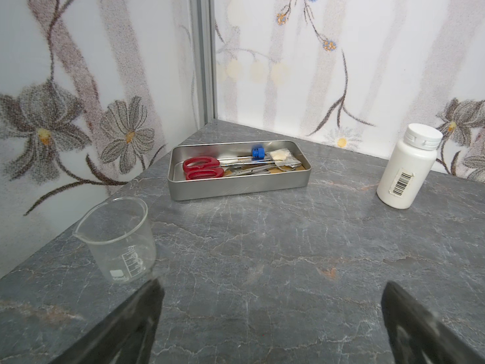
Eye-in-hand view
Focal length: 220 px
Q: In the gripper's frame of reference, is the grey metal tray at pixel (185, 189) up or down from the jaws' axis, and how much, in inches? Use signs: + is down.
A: 2.7
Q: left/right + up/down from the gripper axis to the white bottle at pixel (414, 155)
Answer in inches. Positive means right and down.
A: [7.3, 1.2]
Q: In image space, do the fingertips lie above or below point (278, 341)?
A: above
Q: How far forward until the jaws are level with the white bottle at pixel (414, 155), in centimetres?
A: 19.4
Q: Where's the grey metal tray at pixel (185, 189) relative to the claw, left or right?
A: left
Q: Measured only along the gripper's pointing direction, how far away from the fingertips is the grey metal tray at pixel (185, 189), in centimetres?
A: 18.0
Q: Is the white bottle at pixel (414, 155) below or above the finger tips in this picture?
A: above
